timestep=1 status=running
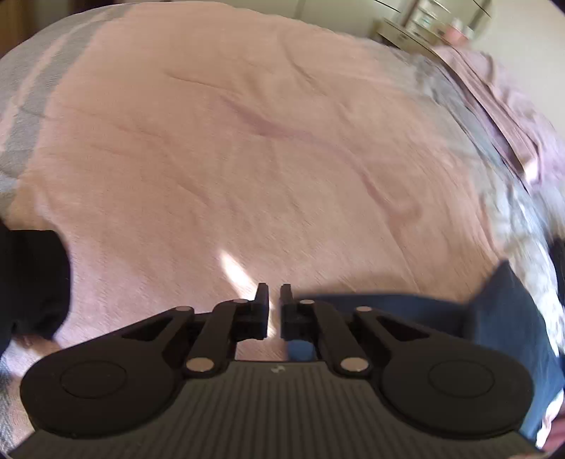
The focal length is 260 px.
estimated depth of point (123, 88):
312 millimetres
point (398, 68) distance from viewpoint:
722 millimetres
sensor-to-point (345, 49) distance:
667 millimetres
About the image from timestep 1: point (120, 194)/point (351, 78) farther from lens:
point (351, 78)
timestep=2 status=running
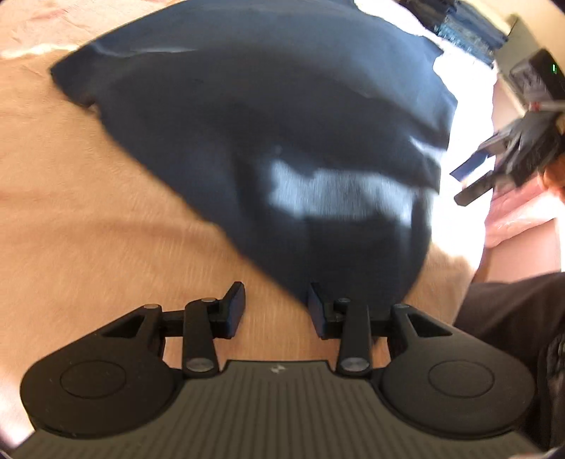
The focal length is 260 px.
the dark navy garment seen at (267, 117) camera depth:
213 millimetres
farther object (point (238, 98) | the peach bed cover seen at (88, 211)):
point (238, 98)
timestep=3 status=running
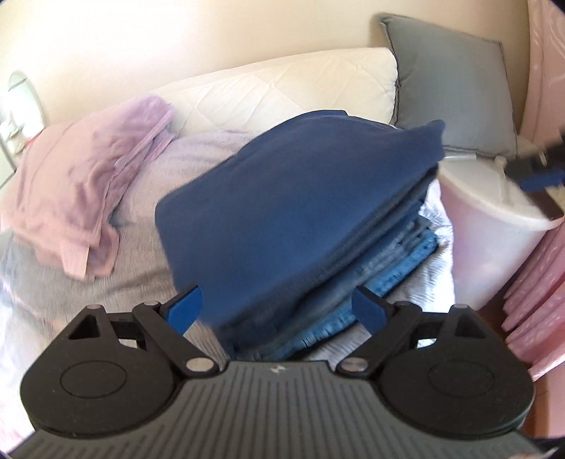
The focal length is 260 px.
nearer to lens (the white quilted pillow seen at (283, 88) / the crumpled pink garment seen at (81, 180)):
the crumpled pink garment
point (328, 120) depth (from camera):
323 millimetres
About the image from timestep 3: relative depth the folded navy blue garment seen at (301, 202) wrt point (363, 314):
103 millimetres
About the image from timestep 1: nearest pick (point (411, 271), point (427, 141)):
point (411, 271)
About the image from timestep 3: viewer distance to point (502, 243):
454 millimetres
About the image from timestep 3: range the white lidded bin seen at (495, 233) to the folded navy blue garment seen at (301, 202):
517 millimetres
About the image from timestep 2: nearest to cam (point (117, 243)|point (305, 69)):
point (117, 243)
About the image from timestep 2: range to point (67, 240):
148 millimetres
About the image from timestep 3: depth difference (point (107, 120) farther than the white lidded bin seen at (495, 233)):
75 millimetres
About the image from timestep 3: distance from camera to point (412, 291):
320 millimetres
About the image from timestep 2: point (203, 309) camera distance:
97 millimetres
